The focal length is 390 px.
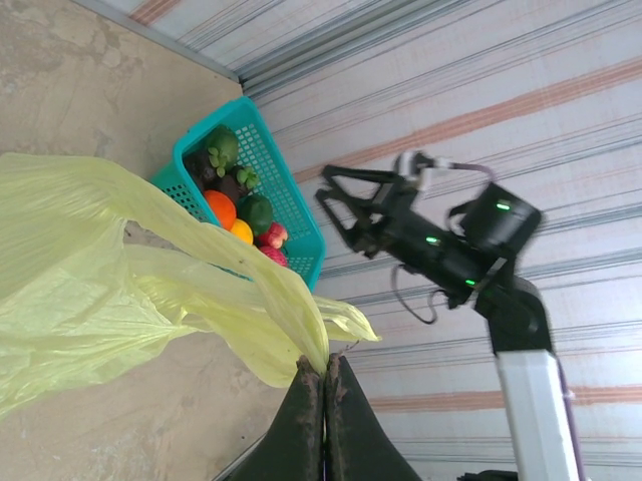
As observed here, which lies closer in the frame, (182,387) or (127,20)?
(182,387)

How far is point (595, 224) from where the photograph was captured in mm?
663

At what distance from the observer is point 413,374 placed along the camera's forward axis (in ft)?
2.649

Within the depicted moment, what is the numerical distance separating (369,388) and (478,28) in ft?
2.465

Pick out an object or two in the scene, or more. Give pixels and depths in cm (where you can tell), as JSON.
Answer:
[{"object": "film", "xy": [323, 363]}, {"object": "teal basket", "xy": [285, 195], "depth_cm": 77.9}]

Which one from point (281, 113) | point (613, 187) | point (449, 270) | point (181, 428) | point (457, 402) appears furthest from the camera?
point (281, 113)

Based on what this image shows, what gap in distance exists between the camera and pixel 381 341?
2.726ft

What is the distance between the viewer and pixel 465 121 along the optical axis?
740mm

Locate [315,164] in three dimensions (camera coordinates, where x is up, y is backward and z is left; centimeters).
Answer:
(16.3, -87.4, 0.3)

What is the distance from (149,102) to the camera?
620 millimetres

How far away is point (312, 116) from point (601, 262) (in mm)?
622

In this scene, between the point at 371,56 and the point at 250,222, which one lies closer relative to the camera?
the point at 250,222

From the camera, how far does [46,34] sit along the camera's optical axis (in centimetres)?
48.8

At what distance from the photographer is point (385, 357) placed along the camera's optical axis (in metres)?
0.830

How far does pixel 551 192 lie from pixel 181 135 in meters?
0.655

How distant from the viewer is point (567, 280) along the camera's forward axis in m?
0.685

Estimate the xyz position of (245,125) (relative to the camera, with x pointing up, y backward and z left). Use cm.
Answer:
(20.4, -71.1, 13.1)

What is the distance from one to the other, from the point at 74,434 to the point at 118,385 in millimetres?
68
